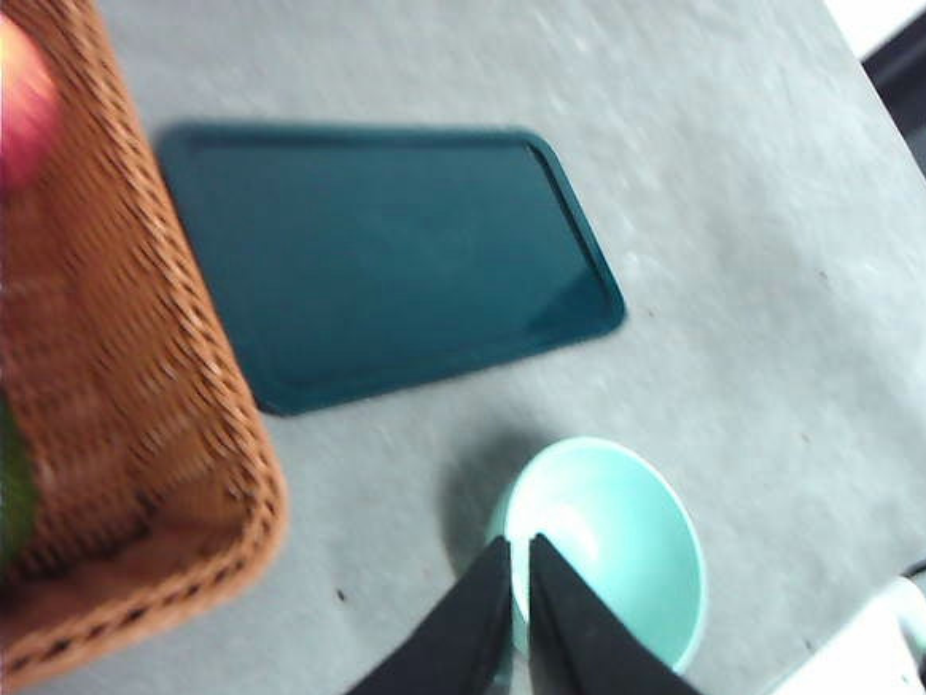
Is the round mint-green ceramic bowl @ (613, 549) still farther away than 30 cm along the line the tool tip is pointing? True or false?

False

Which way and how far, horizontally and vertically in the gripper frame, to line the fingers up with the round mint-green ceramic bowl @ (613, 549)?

Shift 0.050 m right and 0.155 m down.

